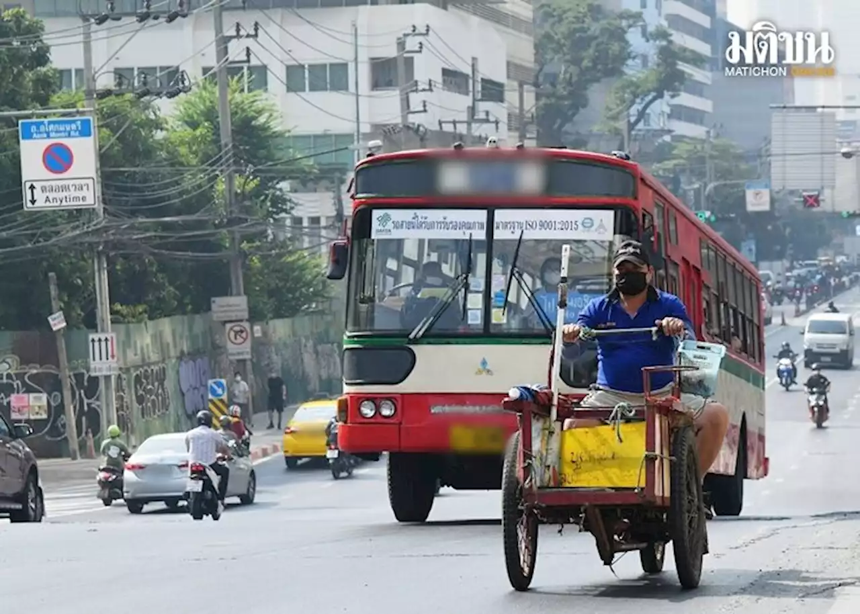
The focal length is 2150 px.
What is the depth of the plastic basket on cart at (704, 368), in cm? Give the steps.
Endpoints: (702, 341), (702, 396)
Physical span ≈ 27.7 cm
Span in pixels = 396 - 341 = 55 px
Depth = focal length · physical span / span in pixels = 2150 · 27.7 / 55 = 1082.8 cm
